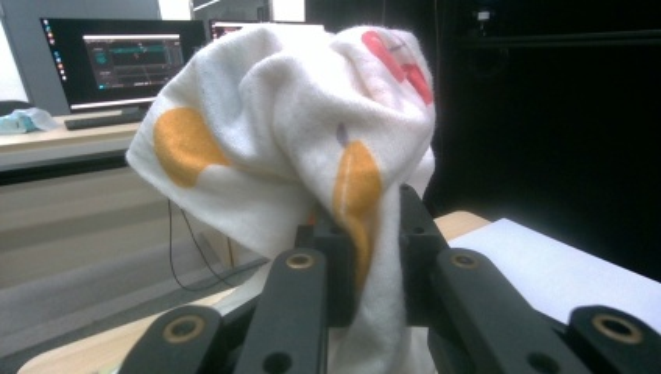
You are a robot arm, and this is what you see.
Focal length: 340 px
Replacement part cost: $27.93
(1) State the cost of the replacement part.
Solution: The replacement part costs $27.93.
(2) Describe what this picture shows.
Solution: A black gripper holds up a white cloth with orange and red patterns in a room with desks and a computer monitor in the background.
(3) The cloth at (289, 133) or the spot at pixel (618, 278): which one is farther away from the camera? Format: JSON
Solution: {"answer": "spot at pixel (618, 278)"}
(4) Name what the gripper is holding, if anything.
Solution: A white patterned cloth
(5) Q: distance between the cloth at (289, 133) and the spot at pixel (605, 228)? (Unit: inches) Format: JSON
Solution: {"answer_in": 51.2}
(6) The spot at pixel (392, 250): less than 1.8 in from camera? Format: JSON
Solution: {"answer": false}
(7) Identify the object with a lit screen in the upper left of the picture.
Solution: It is a computer monitor.
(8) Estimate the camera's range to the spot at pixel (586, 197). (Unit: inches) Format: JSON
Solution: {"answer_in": 42.6}
